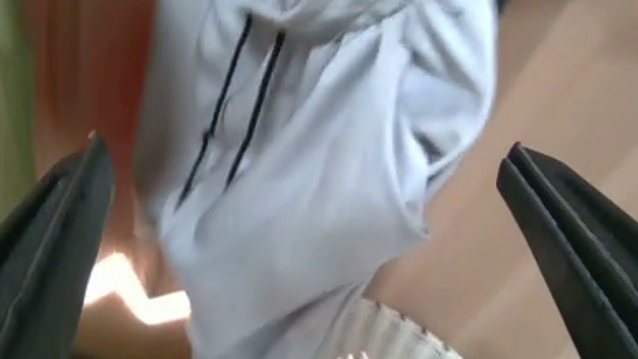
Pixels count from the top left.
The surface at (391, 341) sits 785 mm from the camera.
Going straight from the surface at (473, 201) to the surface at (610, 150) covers 194 mm.
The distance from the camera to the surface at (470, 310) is 1026 mm.
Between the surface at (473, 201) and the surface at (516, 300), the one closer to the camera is the surface at (473, 201).
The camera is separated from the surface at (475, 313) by 1032 mm.
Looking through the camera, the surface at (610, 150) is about 788 mm away.
